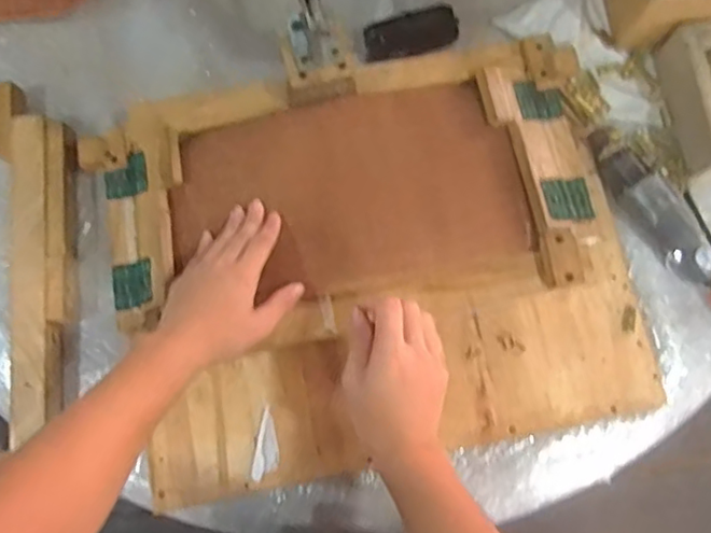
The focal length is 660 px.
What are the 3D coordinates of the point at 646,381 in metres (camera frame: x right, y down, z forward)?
(0.307, 0.121, 0.702)

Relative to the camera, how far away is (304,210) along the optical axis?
2.204 feet

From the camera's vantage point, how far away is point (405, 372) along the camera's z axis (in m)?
0.540

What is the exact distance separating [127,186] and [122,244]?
0.063m

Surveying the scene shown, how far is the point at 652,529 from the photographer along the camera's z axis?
1.372 m

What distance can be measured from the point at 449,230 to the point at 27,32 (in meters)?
0.560

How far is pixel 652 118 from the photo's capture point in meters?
0.766

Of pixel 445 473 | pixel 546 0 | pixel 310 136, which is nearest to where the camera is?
pixel 445 473

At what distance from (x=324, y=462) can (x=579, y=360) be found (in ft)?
0.943

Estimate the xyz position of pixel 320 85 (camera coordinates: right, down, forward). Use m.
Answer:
(-0.036, -0.186, 0.670)

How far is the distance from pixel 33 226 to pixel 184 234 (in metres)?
0.193

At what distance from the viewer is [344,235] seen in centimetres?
67.0

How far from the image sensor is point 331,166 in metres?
0.672

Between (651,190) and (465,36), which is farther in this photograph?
(465,36)

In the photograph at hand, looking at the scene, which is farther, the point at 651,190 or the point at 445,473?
the point at 651,190

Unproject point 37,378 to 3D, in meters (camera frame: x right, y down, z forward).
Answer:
(-0.331, 0.116, 0.697)

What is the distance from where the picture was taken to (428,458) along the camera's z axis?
51.0cm

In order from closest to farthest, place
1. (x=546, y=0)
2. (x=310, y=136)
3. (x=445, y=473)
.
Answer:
(x=445, y=473)
(x=310, y=136)
(x=546, y=0)

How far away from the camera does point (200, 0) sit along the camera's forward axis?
0.805 metres

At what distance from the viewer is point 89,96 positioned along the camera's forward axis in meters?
0.797

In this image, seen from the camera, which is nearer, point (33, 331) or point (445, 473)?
point (445, 473)

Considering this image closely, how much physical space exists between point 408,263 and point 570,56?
297mm

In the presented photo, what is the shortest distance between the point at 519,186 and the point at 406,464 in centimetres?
31.8
